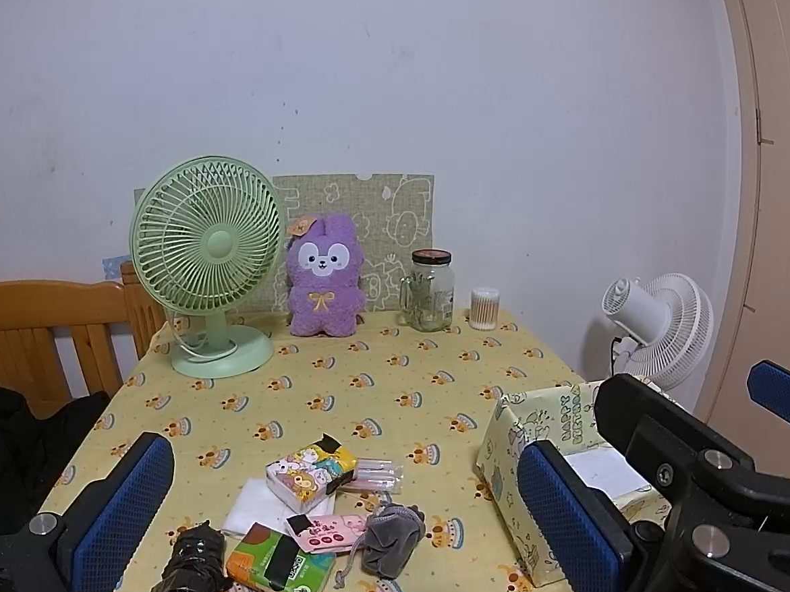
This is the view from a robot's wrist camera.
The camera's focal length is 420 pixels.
1. Comparing closeness to the camera, which of these claims is accurate: the purple plush rabbit is nearer or the green desk fan is nearer?
the green desk fan is nearer
2. Reading the image from right to left, which do you come to first, the green desk fan or the purple plush rabbit?
the purple plush rabbit
3. If a flash went off at the camera, which object would its light reach first, the green desk fan or the purple plush rabbit?
the green desk fan
4. If this photo were flipped top-to-bottom, would the purple plush rabbit be to the left or right of the green desk fan?
right
